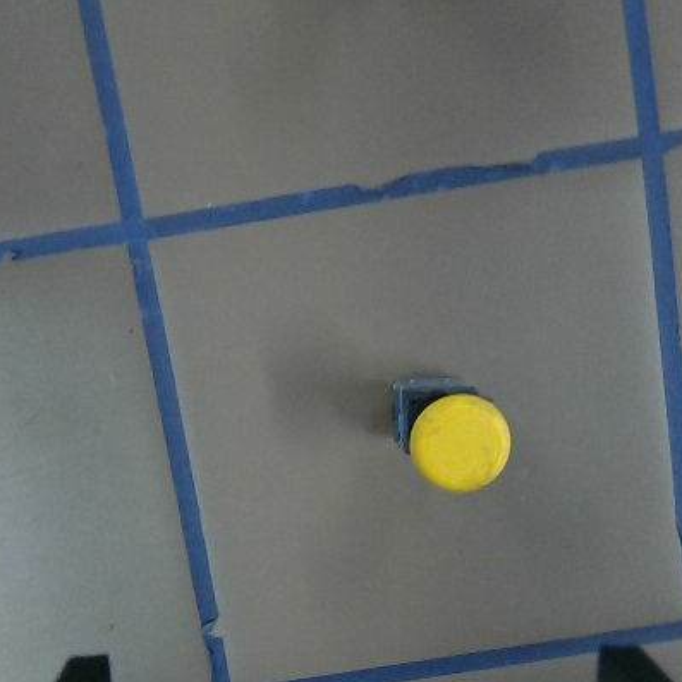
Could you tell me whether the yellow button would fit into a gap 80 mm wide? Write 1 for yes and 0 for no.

1

